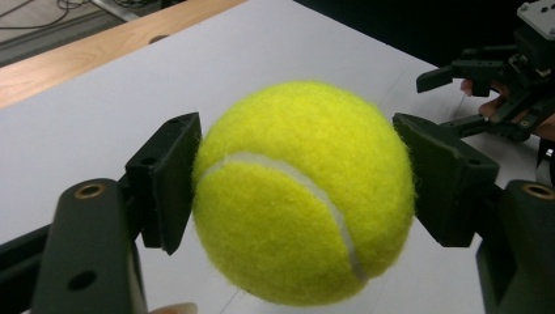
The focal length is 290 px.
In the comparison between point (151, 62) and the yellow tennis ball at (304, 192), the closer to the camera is the yellow tennis ball at (304, 192).
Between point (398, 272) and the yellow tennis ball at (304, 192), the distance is 21.7 centimetres.
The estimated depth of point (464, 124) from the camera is 28.5 centimetres.
